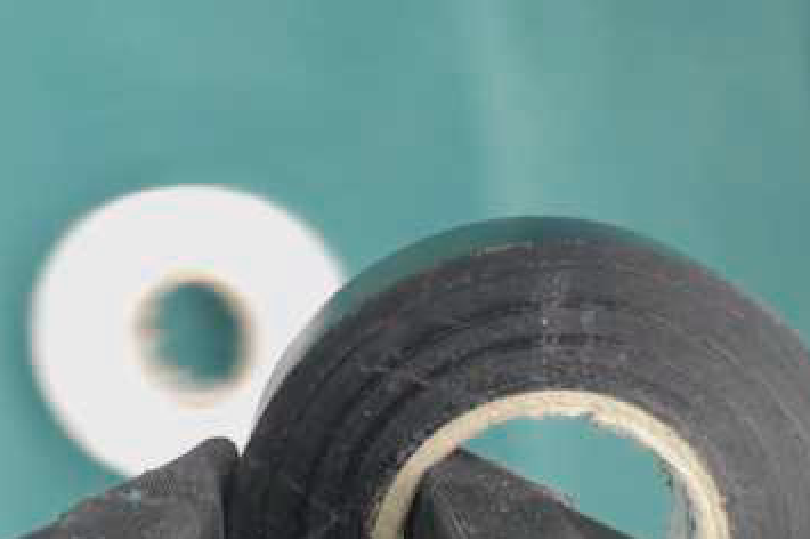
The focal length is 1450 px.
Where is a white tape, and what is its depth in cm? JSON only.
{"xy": [158, 238], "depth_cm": 36.6}
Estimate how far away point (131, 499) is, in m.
0.134
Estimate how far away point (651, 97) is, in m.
0.378
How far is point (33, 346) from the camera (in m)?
0.386
